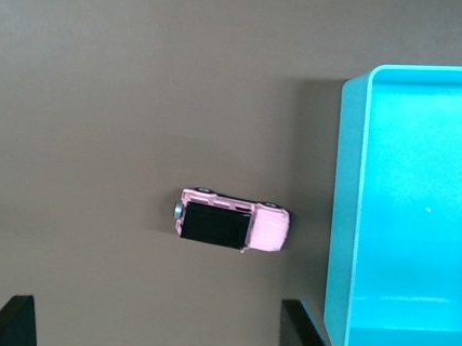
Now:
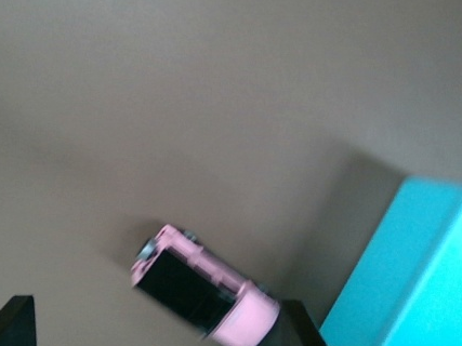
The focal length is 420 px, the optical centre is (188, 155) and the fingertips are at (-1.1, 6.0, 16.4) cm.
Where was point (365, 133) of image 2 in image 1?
[300, 65]
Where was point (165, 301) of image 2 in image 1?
[203, 239]
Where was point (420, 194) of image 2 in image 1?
[351, 92]
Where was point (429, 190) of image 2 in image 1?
[355, 87]
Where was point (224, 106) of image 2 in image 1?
[193, 92]
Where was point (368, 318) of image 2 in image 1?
[349, 198]
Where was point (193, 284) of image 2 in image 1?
[217, 219]
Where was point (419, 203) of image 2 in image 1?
[352, 100]
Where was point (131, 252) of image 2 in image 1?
[170, 218]
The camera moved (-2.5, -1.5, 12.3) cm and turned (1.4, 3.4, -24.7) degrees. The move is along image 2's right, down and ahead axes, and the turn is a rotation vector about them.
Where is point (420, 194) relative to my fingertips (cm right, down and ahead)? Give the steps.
Match in image 1: (351, 92)
Lens distortion: small
Corrected for the turn = (351, 92) rotated by (-1.4, -3.4, 24.7) degrees = (332, 170)
Parallax in x = 332 - 420 = -88 px
Pixels from centre = 332 - 188 = 144 px
Depth = (focal length * move right - pixels from centre * move ahead) / parallax = (420 * (-2.5) - 144 * 12.3) / (-88) = (-1050 - 1771.2) / (-88) = -2821.2 / (-88) = 32.1 cm
Right of the camera = (x - centre x) * depth / focal length = (420 - 188) * 32.1 / 420 = 17.7 cm
Down from the camera = (y - centre y) * depth / focal length = (194 - 155) * 32.1 / 420 = 3.0 cm
From the fingertips = (right, down, depth) - fingertips = (17.7, 3.0, 32.1) - (-1.1, 6.0, 16.4) = (18.8, -3.0, 15.7) cm
Is that point where the fingertips would close? no
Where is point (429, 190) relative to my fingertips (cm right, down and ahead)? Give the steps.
Match in image 1: (355, 87)
Lens distortion: small
Corrected for the turn = (355, 87) rotated by (-1.4, -3.4, 24.7) degrees = (338, 167)
Parallax in x = 338 - 429 = -91 px
Pixels from centre = 338 - 188 = 150 px
Depth = (focal length * move right - pixels from centre * move ahead) / parallax = (420 * (-2.5) - 150 * 12.3) / (-91) = (-1050 - 1845) / (-91) = -2895 / (-91) = 31.8 cm
Right of the camera ≈ 18.4 cm
Down from the camera ≈ 2.7 cm
From the fingertips = (right, down, depth) - fingertips = (18.4, 2.7, 31.8) - (-1.1, 6.0, 16.4) = (19.5, -3.3, 15.4) cm
Is that point where the fingertips would close? no
